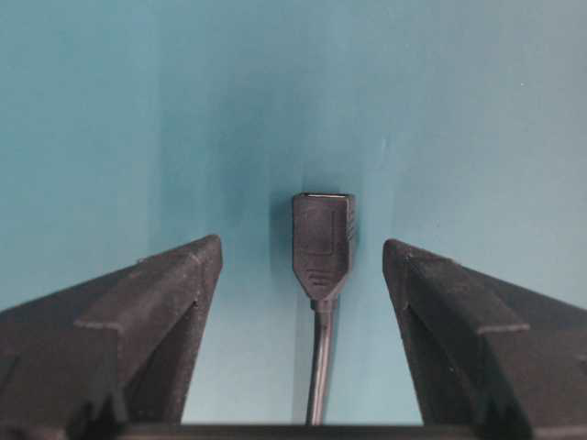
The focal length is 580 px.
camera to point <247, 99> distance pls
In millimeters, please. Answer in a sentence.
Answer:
It's roughly 182 millimetres from the lens.
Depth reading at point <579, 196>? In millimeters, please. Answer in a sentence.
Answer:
It's roughly 182 millimetres from the lens.
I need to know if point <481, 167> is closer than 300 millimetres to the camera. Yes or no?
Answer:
Yes
